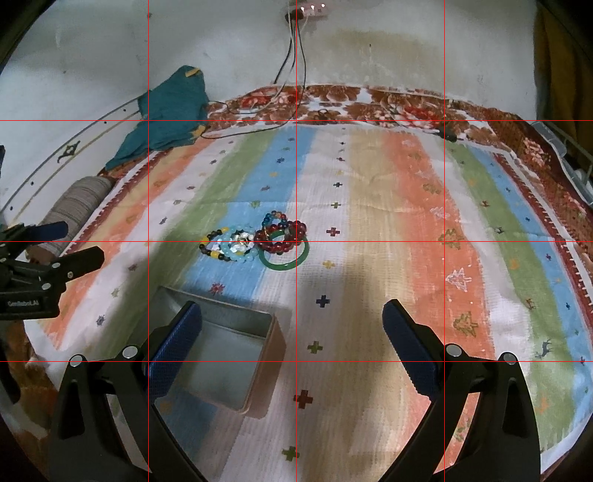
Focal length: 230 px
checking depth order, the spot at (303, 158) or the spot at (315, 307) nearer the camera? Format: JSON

{"value": "spot at (315, 307)"}

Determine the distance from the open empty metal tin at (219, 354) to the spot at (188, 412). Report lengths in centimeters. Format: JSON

{"value_cm": 8.0}

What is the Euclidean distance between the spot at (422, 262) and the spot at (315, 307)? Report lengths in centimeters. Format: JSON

{"value_cm": 16.0}

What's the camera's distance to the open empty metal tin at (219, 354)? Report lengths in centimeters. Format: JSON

{"value_cm": 22.1}

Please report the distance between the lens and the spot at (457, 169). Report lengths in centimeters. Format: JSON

{"value_cm": 43.2}

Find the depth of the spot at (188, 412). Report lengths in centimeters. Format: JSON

{"value_cm": 16.8}

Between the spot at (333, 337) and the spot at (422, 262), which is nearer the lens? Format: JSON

{"value": "spot at (333, 337)"}

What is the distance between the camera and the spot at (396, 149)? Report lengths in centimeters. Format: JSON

{"value_cm": 50.6}

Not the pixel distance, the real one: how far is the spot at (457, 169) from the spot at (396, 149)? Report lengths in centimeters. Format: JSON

{"value_cm": 16.5}

